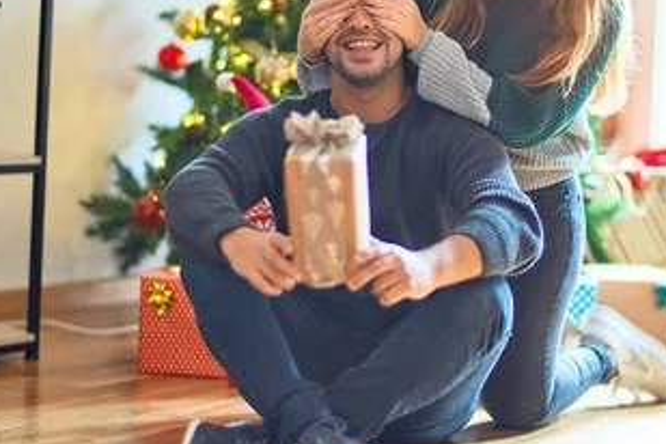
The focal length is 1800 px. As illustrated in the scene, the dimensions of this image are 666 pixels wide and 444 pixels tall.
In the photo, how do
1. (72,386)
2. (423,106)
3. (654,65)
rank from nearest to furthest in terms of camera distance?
(423,106) → (72,386) → (654,65)

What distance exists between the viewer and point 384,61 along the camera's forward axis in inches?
106

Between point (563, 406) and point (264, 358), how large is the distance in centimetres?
79

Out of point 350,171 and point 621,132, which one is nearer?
point 350,171

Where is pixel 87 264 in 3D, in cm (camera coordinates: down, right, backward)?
(11, -62, -453)

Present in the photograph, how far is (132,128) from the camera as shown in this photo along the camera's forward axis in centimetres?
462

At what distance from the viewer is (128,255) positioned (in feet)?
14.9

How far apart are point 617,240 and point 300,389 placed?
6.40ft

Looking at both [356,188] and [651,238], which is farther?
[651,238]

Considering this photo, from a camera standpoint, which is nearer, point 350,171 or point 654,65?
point 350,171

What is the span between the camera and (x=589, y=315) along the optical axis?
3.41 metres

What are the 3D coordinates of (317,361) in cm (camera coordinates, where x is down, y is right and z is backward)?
(21, -2, -279)

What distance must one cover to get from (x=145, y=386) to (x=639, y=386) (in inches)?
36.0

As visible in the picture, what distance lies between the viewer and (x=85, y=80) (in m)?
4.48

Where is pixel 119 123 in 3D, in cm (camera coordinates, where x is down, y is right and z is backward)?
(-25, -54, -459)

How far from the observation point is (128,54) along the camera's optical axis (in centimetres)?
459

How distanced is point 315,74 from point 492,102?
28 cm

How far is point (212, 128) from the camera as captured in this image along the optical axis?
402cm

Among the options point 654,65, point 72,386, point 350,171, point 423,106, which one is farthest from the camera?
point 654,65

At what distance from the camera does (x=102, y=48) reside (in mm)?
4513

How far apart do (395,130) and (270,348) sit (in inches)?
16.8

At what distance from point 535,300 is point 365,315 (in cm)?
34

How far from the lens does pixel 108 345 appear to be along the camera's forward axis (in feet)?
12.3
